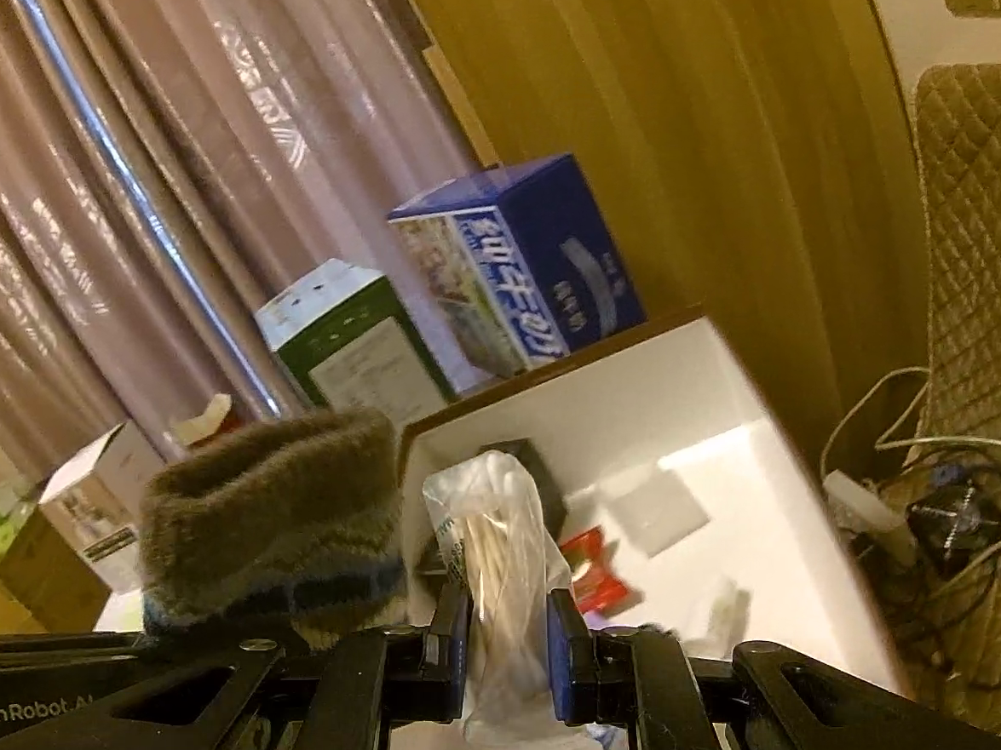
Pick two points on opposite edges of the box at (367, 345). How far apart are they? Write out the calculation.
Actual size ≈ 11.8 cm
Edges: (304, 392), (408, 316)
Size in pixels = √((408 - 304)² + (392 - 316)²) = 129 px
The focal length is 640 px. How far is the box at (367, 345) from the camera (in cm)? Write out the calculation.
Depth = focal length × actual size / size in pixels = 640 × 11.8 / 129 = 58.5 cm
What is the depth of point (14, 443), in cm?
165.1
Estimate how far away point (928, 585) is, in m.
0.604
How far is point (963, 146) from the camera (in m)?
0.455
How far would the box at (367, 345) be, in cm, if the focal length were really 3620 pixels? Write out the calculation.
Depth = focal length × actual size / size in pixels = 3620 × 11.8 / 129 = 331.1 cm
